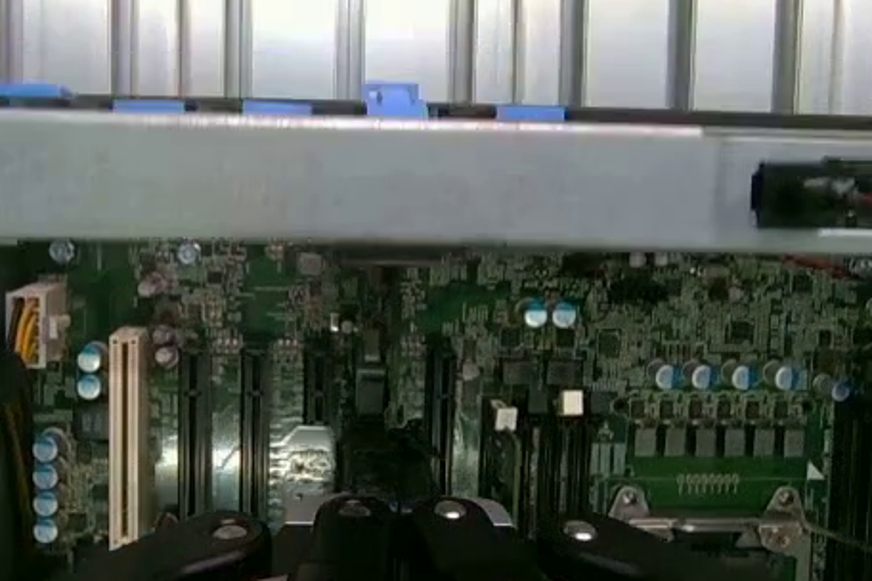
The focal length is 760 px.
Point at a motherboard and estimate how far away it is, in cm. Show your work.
Location: (656, 392)
Edges: (33, 394), (832, 427)
Span in pixels = √((832 - 33)² + (427 - 394)²) = 800 px
Physical span ≈ 27.6 cm
Depth = focal length × physical span / span in pixels = 760 × 27.6 / 800 = 26.2 cm
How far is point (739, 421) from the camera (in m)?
0.260
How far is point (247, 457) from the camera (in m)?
0.255
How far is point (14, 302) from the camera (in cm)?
22.7
